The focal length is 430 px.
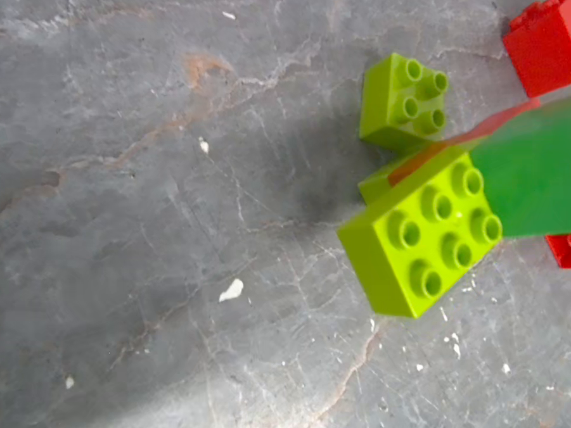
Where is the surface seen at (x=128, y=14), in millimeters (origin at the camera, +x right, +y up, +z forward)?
(-59, 69, 156)

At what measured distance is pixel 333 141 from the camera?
0.198 metres

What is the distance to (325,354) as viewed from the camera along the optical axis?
184 mm

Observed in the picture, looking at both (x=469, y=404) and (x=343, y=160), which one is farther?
(x=469, y=404)

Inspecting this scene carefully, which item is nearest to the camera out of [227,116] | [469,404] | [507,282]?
[227,116]

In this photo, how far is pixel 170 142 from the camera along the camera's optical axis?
15.9cm

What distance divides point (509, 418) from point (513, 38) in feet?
0.648

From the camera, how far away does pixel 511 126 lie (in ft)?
0.493

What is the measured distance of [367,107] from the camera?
0.204 m

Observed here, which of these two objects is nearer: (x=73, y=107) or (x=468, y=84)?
(x=73, y=107)

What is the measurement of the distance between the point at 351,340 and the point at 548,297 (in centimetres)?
14.4

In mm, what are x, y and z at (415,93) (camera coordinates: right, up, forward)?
(57, 50, 200)

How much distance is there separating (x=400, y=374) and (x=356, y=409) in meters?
0.028

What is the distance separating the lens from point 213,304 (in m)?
0.161

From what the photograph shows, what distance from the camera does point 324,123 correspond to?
196mm

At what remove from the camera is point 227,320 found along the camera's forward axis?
163mm

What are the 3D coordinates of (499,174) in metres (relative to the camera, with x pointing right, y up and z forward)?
(0.068, 0.011, 0.146)

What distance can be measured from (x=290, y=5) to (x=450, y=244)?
4.71 inches

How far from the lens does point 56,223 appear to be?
136 mm

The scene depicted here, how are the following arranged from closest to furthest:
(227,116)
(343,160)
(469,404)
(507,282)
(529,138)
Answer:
(529,138)
(227,116)
(343,160)
(469,404)
(507,282)

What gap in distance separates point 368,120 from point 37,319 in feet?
0.505

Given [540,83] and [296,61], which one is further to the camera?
[540,83]
